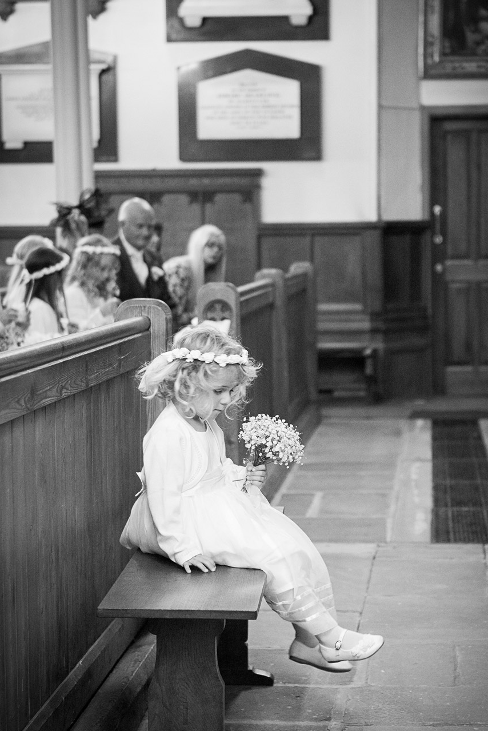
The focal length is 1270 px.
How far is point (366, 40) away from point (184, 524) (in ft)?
26.1

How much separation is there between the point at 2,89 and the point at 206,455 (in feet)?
26.9

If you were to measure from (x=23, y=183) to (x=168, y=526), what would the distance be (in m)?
8.20

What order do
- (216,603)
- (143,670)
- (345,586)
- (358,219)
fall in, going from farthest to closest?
(358,219) → (345,586) → (143,670) → (216,603)

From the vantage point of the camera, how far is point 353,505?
6841 mm

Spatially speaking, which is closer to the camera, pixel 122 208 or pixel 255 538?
pixel 255 538

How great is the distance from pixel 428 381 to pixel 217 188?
2536 millimetres

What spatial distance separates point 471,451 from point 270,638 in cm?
425

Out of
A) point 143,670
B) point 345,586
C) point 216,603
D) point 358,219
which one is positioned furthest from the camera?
point 358,219

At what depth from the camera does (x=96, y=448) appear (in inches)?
150

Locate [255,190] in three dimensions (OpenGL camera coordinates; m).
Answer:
(0.10, 1.50, -10.90)

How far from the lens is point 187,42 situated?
10.9 m

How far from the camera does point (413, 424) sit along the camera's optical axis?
32.2 feet

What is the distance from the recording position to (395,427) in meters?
9.67

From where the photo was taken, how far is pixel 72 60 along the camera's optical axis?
27.7 ft

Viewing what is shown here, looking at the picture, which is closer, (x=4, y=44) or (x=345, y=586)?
(x=345, y=586)

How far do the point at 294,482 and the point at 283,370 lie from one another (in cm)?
93

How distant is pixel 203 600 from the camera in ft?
10.4

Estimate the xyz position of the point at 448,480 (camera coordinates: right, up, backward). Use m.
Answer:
(1.23, -0.69, -7.59)

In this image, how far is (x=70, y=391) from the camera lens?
11.2ft

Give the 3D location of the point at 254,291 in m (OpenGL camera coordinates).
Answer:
(0.05, 0.40, -6.93)

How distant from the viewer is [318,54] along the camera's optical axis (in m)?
10.8

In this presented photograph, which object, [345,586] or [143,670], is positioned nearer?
[143,670]
